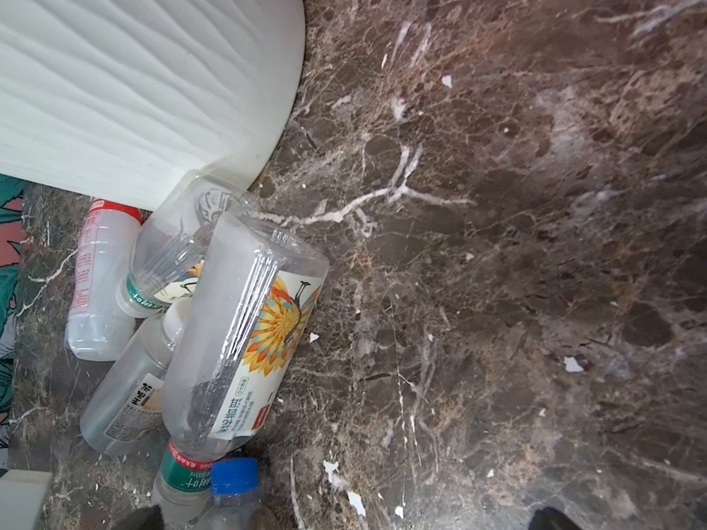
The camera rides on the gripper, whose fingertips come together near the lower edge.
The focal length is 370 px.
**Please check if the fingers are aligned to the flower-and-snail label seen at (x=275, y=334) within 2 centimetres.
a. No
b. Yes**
a. No

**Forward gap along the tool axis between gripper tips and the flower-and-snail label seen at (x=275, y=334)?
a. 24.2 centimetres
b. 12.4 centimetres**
b. 12.4 centimetres

